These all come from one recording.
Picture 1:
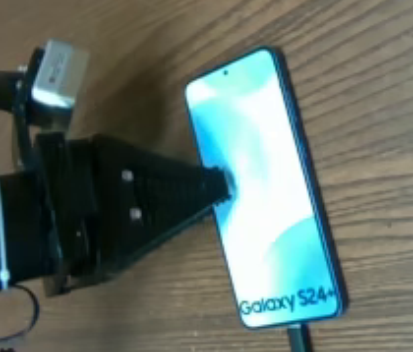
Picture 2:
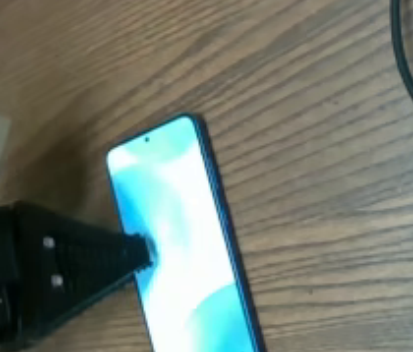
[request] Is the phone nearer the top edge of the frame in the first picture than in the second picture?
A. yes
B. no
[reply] A
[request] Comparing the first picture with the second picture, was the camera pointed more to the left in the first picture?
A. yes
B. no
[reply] A
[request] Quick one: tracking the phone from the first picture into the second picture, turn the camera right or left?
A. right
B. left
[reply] B
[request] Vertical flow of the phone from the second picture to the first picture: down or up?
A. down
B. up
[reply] B
